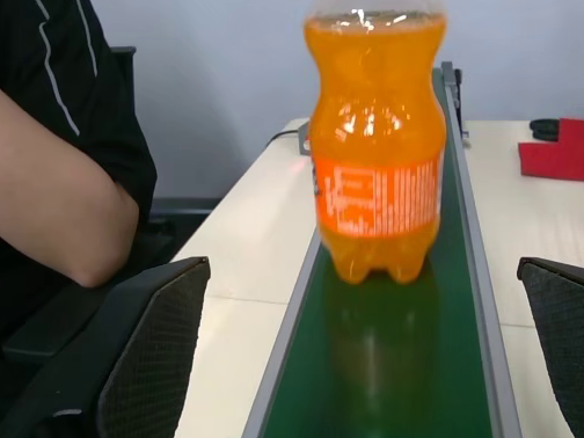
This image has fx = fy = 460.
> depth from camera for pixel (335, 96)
7.8 inches
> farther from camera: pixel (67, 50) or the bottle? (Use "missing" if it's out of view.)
pixel (67, 50)
